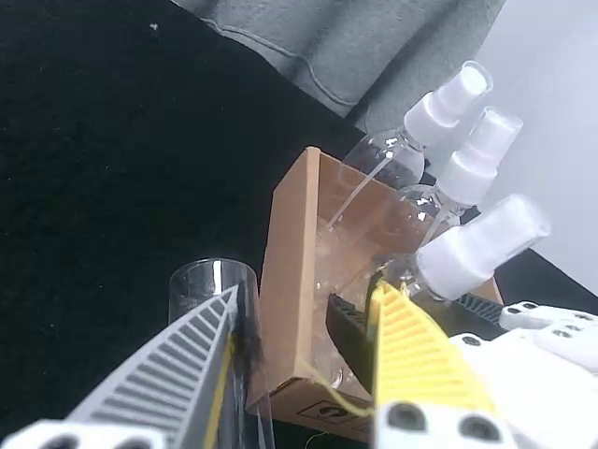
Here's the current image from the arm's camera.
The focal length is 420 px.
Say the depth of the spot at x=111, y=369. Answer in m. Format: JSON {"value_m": 0.183}
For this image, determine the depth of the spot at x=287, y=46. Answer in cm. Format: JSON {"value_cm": 55.4}
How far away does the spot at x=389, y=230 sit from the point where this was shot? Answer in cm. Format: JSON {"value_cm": 23.7}
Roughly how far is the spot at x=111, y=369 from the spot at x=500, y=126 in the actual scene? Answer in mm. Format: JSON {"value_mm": 199}
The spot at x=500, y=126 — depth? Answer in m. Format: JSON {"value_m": 0.186}
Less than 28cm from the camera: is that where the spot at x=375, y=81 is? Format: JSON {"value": false}
